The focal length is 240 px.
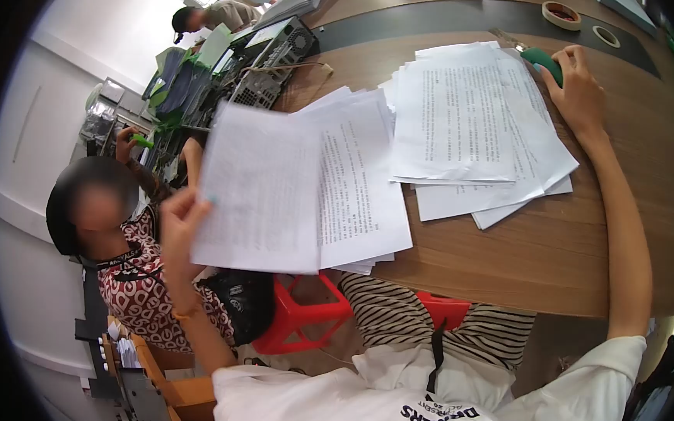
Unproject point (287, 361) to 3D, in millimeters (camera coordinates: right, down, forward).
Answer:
(-289, 842, 1125)

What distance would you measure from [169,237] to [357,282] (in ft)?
1.406

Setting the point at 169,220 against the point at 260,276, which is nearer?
the point at 169,220

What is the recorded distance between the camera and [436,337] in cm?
37.3

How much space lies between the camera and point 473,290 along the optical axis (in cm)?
21.0

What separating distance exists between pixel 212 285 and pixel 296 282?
0.556 metres

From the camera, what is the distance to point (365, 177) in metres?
0.303

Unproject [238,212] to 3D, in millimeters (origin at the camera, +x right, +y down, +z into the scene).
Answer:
(-117, 2, 265)

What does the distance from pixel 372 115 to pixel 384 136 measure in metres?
0.034

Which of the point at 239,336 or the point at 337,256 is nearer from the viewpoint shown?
the point at 337,256

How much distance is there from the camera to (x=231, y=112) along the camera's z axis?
288 mm

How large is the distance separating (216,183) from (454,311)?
51.4 centimetres

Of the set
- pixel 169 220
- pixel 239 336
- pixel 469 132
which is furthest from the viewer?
pixel 239 336

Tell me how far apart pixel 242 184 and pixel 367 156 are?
163mm

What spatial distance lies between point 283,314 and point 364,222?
0.565 m

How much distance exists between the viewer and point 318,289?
3.726 ft

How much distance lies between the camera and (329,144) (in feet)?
1.066

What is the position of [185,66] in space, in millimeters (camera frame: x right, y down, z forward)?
(-568, -520, 625)

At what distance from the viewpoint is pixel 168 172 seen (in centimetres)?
59.5

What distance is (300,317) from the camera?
2.390 ft

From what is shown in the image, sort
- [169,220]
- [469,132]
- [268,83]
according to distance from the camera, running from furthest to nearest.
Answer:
[268,83], [469,132], [169,220]

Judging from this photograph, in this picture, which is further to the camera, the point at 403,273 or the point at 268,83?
the point at 268,83

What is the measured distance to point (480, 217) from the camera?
22.3 centimetres
